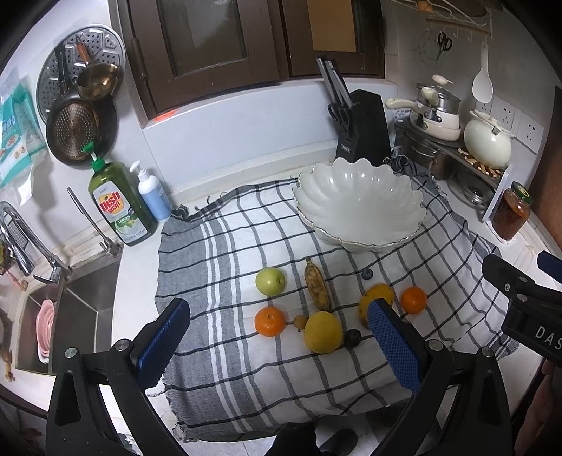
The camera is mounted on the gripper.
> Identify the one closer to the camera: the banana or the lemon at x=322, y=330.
The lemon.
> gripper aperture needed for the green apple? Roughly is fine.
Approx. 49 mm.
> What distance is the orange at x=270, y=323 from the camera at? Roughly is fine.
Approx. 295 mm.
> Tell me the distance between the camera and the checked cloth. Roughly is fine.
Approx. 266 mm.
